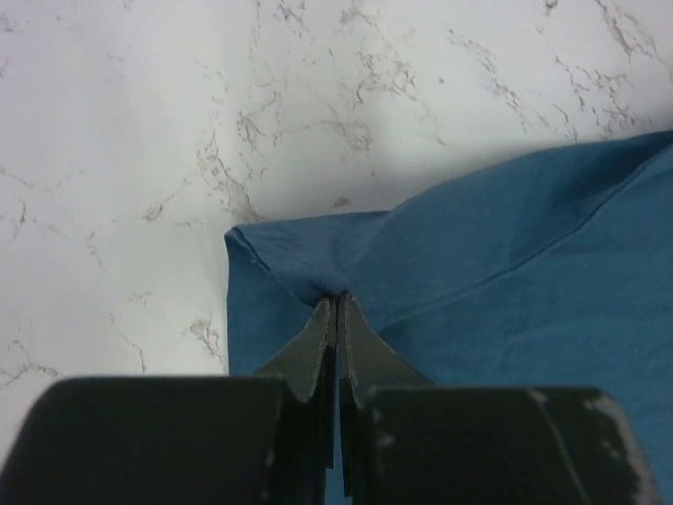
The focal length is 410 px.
<question>Give me the depth of the cloth seen at (505, 284). I need it in mm. A rough figure will do. Don't use digits.</question>
<answer>two hundred sixty-three millimetres</answer>
<question>In this picture, how far from the camera is pixel (629, 233) (mm)? A rough figure will do. Don't use digits.</question>
<answer>two hundred seventy-one millimetres</answer>
<question>the depth at pixel (657, 397) (mm)? A rough figure will do. Don't use digits.</question>
<answer>two hundred seventy millimetres</answer>
<question>Let me know the depth of pixel (625, 376). I need it in mm. A rough figure will do. Don't use digits.</question>
<answer>two hundred sixty-nine millimetres</answer>
<question>Check whether the distance from the camera to pixel (528, 342) is below 360 millimetres. (yes/no)</question>
<answer>yes</answer>
<question>What's the distance from my viewpoint to pixel (510, 161) (mm)? A rough figure will do. Don't use digits.</question>
<answer>two hundred sixty-three millimetres</answer>
<question>What depth would a depth sensor at the camera report for pixel (151, 294) (mm)? A rough figure will do. Don't use digits.</question>
<answer>two hundred thirty-seven millimetres</answer>
<question>how far away is pixel (362, 196) from the camera in this shot
I need it in mm. A rough figure will do. Don't use digits.</question>
<answer>two hundred fifty-four millimetres</answer>
